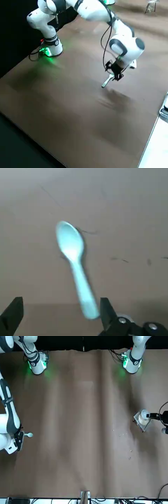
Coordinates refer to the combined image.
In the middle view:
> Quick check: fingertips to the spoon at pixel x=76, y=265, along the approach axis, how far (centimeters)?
6.3
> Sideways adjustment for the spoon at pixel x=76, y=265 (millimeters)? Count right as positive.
+17
